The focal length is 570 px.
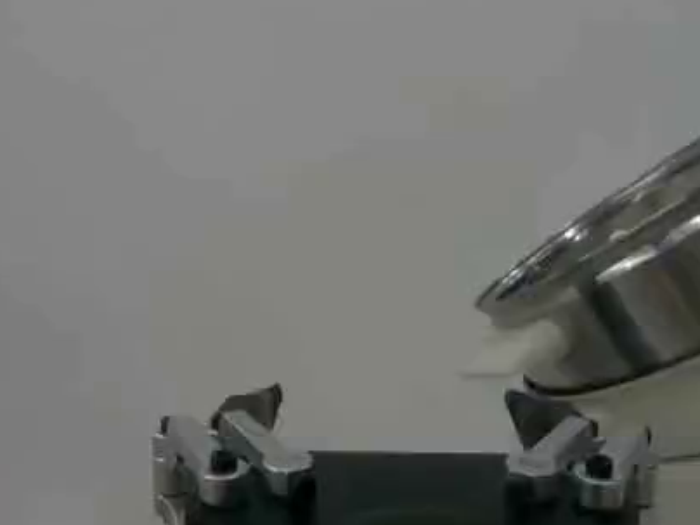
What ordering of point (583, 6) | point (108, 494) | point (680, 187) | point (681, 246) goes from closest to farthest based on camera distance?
point (681, 246)
point (680, 187)
point (108, 494)
point (583, 6)

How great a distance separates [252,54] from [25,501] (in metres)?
0.538

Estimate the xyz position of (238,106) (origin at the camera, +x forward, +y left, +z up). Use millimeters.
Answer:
(649, 126, 177)

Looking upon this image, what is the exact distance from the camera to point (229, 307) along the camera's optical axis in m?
0.635

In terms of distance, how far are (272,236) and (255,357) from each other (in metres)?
0.136

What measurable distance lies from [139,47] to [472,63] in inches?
15.35

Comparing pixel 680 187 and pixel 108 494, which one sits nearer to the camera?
pixel 680 187

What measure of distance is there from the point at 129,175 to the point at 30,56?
0.534 ft

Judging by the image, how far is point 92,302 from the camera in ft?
2.023

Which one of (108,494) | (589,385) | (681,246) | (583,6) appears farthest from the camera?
(583,6)

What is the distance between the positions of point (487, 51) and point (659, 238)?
48.8 cm

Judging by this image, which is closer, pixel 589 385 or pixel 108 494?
pixel 589 385

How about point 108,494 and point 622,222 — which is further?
point 108,494

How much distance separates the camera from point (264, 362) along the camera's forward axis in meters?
0.638

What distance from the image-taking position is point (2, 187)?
0.609 meters

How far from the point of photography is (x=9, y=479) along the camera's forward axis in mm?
601

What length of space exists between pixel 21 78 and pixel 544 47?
2.010 feet

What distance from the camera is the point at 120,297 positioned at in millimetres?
620

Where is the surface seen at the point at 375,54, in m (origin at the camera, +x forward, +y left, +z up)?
(0.681, -0.031, 0.249)

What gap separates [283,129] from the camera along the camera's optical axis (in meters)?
0.657

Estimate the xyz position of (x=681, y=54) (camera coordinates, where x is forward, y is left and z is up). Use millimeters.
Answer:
(740, -442, 277)

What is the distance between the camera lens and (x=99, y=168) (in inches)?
24.50

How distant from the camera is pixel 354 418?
0.649m
